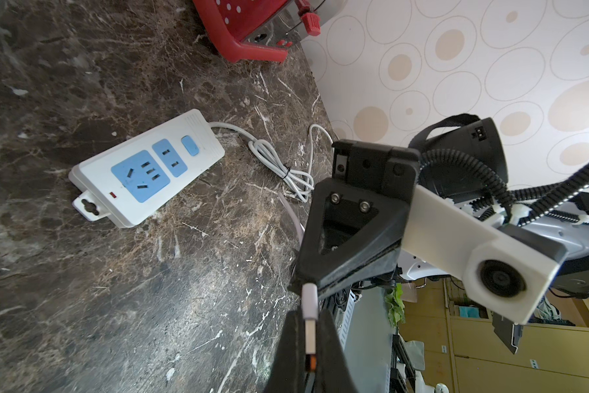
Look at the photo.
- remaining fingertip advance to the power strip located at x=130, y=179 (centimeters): 10.9
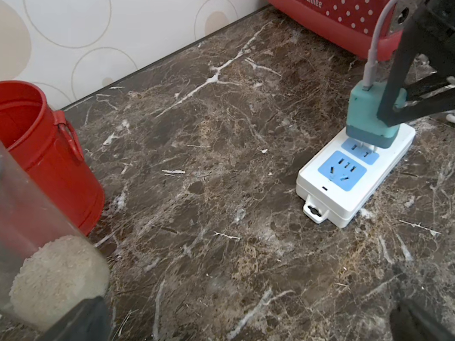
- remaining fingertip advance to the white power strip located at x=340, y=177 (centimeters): 16.4
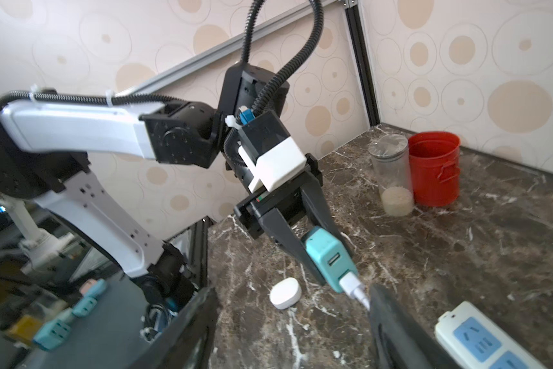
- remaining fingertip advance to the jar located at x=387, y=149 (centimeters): 31.2
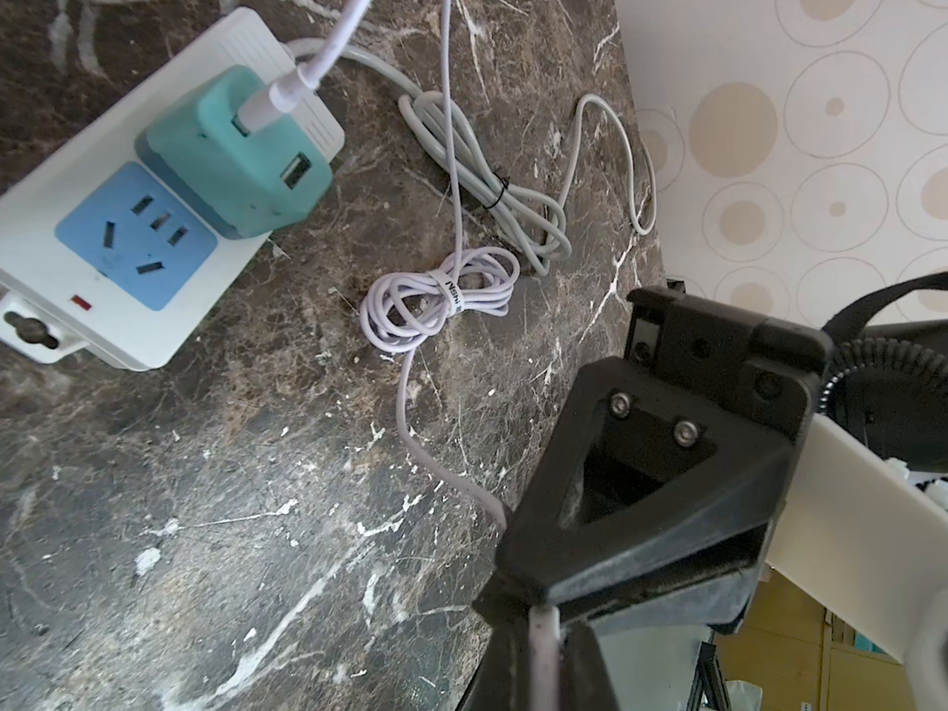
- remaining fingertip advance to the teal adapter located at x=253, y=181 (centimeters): 9.9
